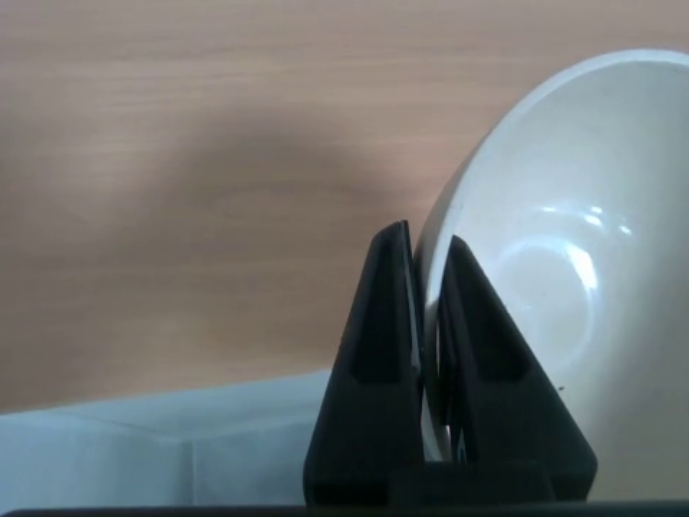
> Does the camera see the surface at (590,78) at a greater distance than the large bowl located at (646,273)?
Nope
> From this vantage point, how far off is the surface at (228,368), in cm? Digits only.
22.8
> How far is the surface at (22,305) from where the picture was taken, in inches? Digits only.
9.3
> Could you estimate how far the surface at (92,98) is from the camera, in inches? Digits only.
11.5
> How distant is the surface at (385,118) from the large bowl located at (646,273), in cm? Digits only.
20.1
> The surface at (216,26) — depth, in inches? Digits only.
13.0
